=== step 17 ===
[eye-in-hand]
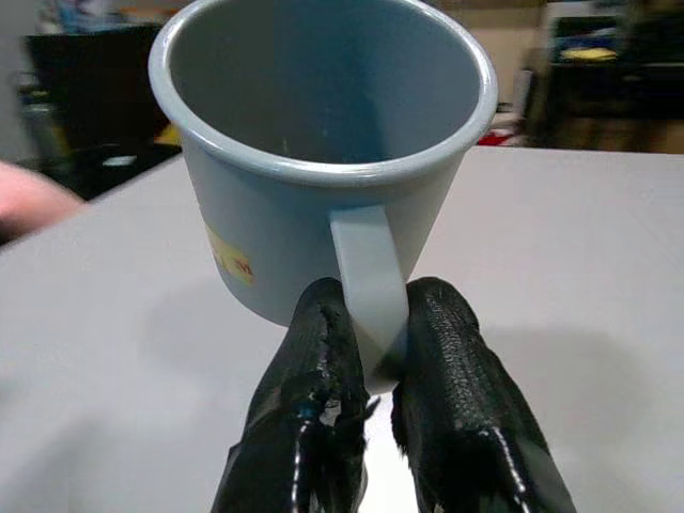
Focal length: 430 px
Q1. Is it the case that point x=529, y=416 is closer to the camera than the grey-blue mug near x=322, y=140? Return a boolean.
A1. true

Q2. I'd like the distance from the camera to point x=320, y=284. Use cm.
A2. 8.7

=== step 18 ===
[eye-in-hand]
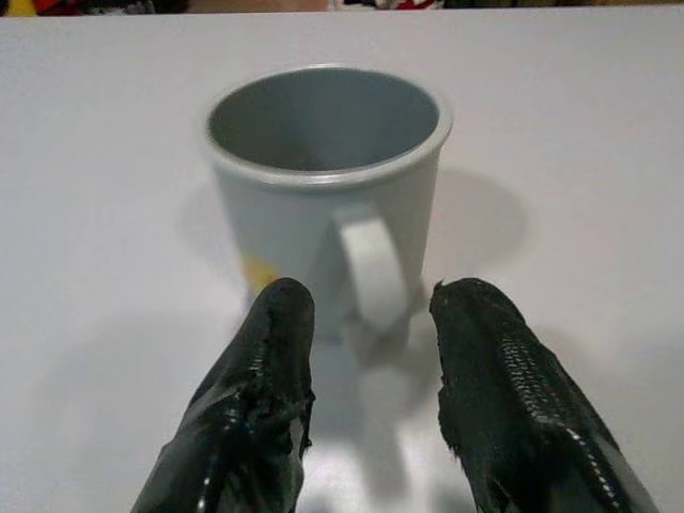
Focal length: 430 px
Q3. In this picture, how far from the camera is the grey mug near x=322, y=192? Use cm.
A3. 11.8

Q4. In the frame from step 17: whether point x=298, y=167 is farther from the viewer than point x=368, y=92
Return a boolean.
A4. false

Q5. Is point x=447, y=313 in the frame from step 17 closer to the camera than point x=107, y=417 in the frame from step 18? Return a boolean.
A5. true

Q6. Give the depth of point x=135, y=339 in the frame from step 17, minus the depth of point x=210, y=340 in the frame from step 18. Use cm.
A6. 9.7

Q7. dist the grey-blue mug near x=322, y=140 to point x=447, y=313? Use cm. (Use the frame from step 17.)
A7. 11.7

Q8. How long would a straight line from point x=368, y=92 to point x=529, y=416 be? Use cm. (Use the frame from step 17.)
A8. 12.0

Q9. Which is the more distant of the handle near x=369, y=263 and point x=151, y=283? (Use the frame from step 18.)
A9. point x=151, y=283

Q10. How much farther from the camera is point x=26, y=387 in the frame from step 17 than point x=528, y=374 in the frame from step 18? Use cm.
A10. 18.0

